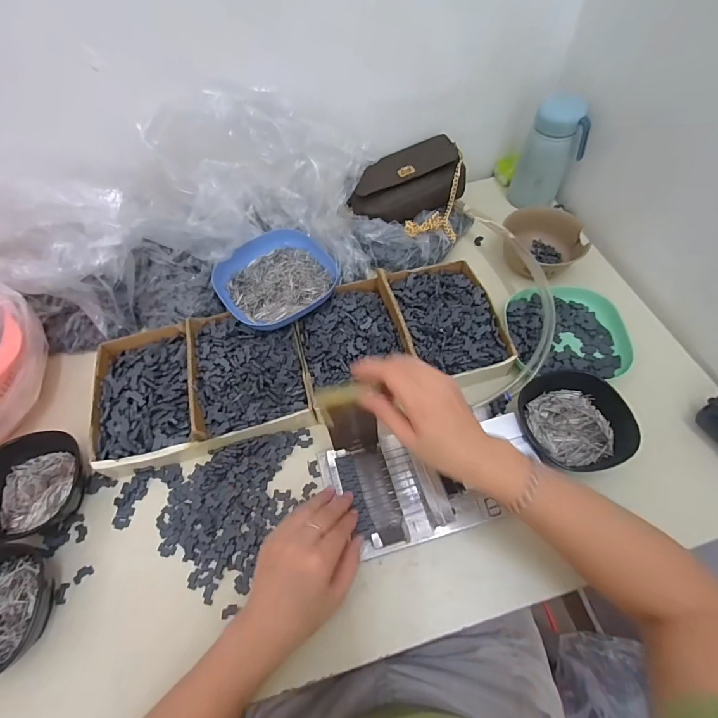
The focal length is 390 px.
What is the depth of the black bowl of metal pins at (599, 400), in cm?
43.0
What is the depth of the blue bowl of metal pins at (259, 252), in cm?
51.5
